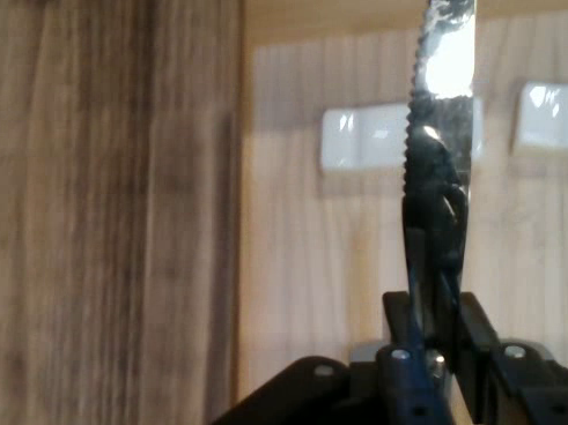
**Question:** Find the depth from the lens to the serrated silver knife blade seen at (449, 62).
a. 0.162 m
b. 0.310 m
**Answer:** a.

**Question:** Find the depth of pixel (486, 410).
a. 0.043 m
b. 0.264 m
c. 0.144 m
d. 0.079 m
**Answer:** c.

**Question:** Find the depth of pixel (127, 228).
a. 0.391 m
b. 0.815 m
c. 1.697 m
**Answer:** a.

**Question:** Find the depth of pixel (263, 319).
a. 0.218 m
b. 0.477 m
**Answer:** b.

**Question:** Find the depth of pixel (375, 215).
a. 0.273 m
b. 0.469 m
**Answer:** b.

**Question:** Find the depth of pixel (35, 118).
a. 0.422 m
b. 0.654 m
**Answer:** a.

